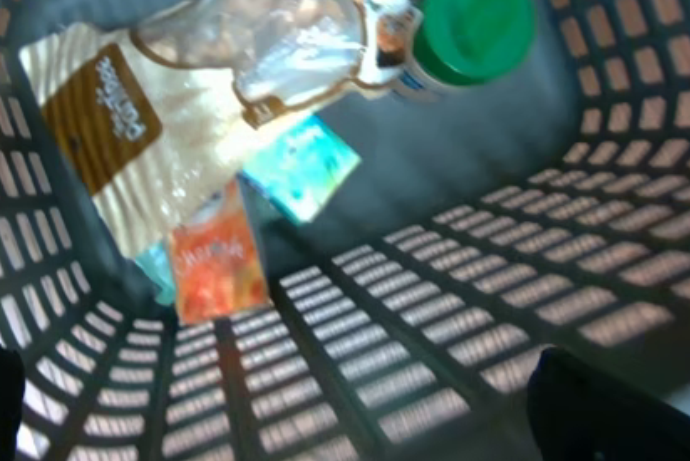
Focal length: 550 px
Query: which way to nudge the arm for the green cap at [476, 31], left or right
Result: I'm going with right.
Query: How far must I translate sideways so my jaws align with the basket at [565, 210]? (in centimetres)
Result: Maybe 16 centimetres right.
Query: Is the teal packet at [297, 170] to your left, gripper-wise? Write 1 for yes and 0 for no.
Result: 0
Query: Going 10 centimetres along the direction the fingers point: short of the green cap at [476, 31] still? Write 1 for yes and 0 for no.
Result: 1
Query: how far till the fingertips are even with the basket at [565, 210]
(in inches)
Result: 7 inches from the fingertips.
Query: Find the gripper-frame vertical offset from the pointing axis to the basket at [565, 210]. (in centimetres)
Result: It's 7 centimetres down in the gripper's frame.
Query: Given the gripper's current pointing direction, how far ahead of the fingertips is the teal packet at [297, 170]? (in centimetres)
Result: That'd be 21 centimetres.
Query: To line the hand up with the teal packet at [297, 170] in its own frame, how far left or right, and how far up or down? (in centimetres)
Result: It's 1 centimetre right and 6 centimetres down.
